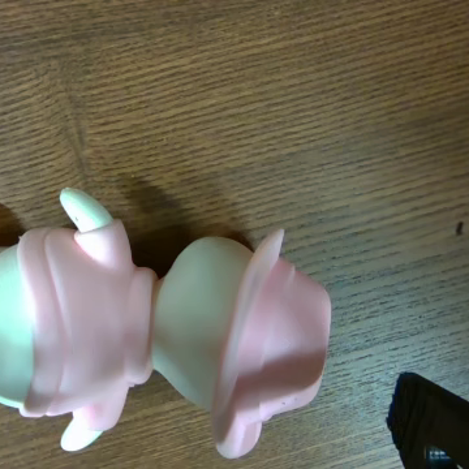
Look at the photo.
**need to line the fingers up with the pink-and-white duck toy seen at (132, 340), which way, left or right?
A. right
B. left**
B

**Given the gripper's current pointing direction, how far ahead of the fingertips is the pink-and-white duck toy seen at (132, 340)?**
21 millimetres.

